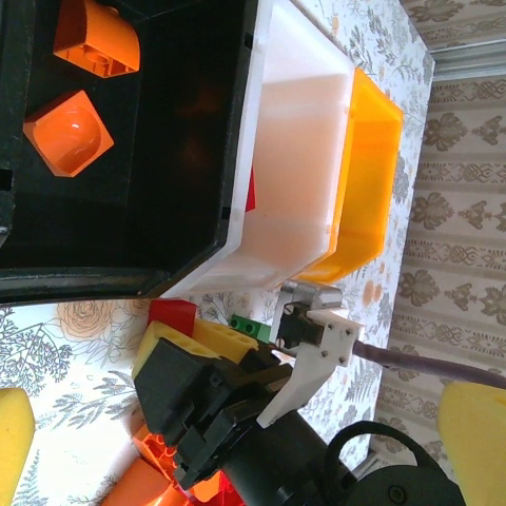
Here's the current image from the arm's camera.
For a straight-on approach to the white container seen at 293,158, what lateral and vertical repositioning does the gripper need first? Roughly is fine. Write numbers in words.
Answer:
right: five centimetres, up: zero centimetres
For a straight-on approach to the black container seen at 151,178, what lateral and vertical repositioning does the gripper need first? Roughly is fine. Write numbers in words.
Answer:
left: five centimetres, up: one centimetre
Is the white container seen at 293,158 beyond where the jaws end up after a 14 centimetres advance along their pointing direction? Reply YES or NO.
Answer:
YES
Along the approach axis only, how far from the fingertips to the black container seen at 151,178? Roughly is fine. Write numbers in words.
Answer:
seventeen centimetres
